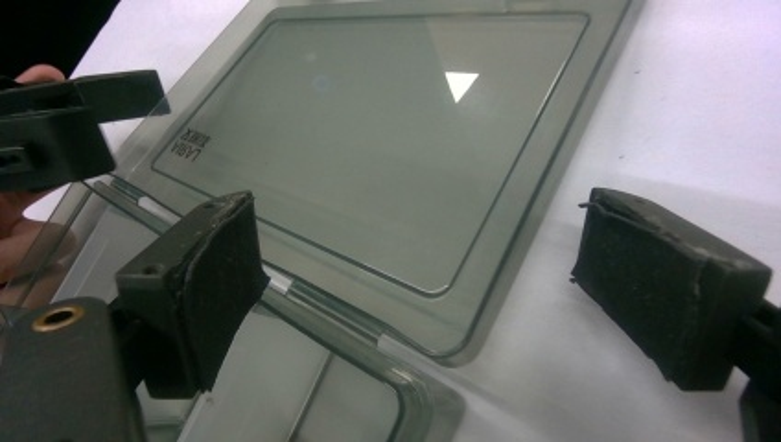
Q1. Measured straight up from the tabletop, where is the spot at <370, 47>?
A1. It's 0 centimeters up.

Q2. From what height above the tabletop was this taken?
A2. It's 12 centimeters up.

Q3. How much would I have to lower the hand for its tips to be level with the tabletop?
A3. The tips are 2 centimeters up.

